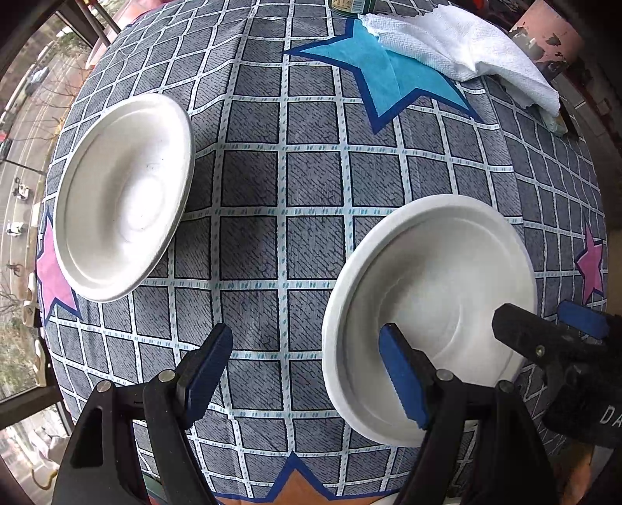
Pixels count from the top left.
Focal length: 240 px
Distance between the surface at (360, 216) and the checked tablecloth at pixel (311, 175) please Straight line: 0.047 m.
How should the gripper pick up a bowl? Pinch the rim gently between the fingers and lift it slowly, keeping it level.
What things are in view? White bowls, checked tablecloth, stars, white cloth, gripper fingers
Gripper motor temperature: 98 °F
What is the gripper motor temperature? 98 °F
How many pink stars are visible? Two
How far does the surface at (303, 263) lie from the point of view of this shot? The camera is 0.163 m from the surface at (303, 263).
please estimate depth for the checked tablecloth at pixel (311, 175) It's roughly 0.166 m from the lens.
